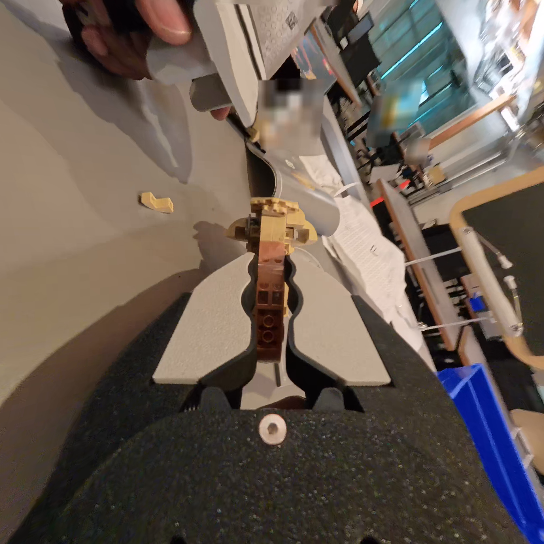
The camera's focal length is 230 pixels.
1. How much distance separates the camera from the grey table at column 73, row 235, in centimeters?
12.9
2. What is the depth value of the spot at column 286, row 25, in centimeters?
25.9
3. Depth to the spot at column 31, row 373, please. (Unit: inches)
4.0
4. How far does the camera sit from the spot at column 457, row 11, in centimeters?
470.6
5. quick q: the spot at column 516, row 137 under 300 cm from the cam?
nope
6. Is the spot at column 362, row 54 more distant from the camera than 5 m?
nope
